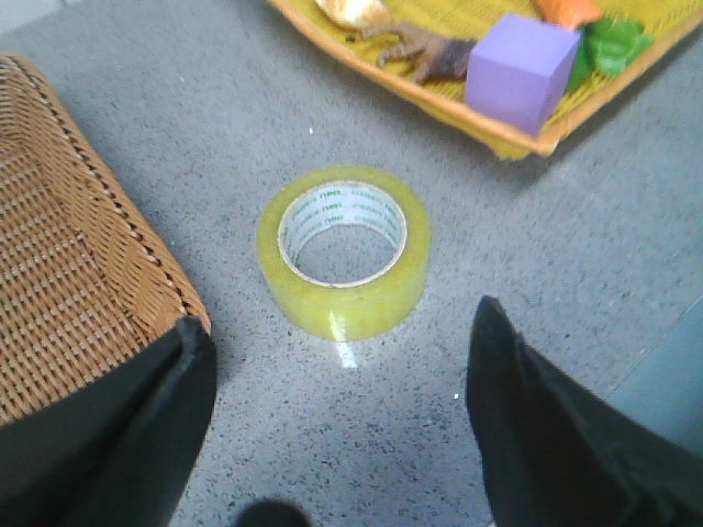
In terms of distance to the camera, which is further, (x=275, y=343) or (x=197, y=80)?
(x=197, y=80)

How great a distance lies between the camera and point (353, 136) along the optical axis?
451 millimetres

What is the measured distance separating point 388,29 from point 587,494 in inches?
18.07

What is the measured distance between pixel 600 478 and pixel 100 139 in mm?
484

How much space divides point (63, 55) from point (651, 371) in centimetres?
57.6

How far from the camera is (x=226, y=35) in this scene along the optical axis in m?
0.540

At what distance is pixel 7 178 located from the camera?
43.0cm

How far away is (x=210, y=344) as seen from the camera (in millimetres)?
105

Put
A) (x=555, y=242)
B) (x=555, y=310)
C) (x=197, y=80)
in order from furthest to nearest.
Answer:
(x=197, y=80) > (x=555, y=242) > (x=555, y=310)

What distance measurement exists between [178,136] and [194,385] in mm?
402

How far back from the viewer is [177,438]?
0.093 meters

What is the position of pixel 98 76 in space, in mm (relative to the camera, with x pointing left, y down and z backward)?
(242, -155, -516)

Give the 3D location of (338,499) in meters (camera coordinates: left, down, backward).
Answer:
(0.008, 0.144, -0.300)

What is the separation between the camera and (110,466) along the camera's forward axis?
0.241 ft

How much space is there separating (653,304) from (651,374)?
47mm

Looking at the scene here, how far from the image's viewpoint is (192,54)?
20.73 inches

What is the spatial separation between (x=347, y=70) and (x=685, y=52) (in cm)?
30.1

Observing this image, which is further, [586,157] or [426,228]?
[586,157]

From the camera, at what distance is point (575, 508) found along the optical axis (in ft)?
0.245

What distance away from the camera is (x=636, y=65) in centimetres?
36.5

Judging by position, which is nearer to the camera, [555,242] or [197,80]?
[555,242]

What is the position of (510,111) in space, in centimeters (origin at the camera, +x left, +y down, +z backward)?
(-11.6, -9.4, -39.8)

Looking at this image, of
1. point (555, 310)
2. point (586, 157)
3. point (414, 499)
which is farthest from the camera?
point (586, 157)
